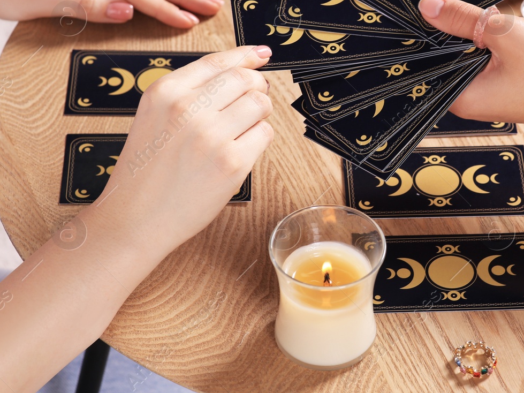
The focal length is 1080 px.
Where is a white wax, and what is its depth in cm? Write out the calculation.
Position in the image: (325, 322)
Endpoints: (324, 366), (328, 242)
Size in the image = √((328 - 324)² + (366 - 242)²) = 124 px
True size ≈ 6.8 cm
Depth = focal length · true size / size in the image = 1080 · 6.8 / 124 = 59.2 cm
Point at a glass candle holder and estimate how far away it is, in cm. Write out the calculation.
Position in the image: (327, 285)
Endpoints: (324, 368), (328, 205)
Size in the image = √((328 - 324)² + (368 - 205)²) = 163 px
True size ≈ 9.0 cm
Depth = focal length · true size / size in the image = 1080 · 9.0 / 163 = 59.6 cm
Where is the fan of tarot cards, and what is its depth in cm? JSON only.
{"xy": [374, 18], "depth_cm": 68.3}
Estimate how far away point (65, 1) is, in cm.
75.3
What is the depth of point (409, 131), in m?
0.652
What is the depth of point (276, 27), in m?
0.677
